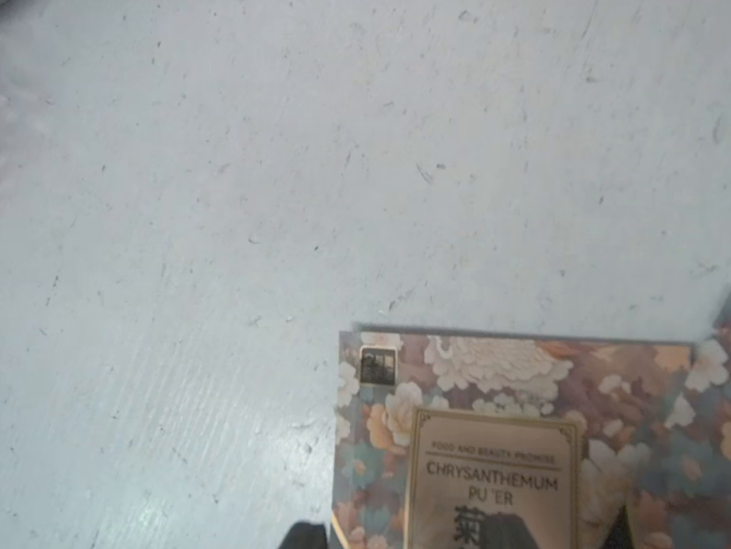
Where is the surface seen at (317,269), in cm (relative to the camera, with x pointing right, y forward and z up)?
(-1.3, 14.5, 0.2)

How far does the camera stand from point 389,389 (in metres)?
0.130

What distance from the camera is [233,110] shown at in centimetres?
16.4

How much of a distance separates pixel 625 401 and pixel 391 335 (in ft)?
0.170

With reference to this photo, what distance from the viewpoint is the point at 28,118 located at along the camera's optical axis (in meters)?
0.206

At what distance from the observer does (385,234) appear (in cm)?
13.8

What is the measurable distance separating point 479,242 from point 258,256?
64mm

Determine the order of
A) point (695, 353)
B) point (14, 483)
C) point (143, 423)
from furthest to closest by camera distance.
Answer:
point (14, 483), point (143, 423), point (695, 353)

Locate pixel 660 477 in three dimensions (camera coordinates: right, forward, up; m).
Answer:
(0.057, 0.105, -0.036)

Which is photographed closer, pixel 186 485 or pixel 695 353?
pixel 695 353

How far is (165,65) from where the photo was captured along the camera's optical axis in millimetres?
179

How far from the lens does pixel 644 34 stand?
0.118m

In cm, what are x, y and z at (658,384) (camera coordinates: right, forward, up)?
(5.9, 10.8, -2.0)

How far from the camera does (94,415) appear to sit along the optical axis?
0.566 feet

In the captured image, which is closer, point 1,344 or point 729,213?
point 729,213

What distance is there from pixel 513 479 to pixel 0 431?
176 millimetres

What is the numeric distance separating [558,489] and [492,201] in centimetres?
6.0

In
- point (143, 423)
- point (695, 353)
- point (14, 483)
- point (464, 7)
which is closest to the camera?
point (695, 353)

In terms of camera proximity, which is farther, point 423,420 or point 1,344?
point 1,344

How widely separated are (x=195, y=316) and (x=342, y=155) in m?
0.063

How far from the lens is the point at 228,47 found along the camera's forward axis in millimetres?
168

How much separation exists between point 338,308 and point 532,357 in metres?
0.050

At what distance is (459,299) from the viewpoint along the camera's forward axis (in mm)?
128
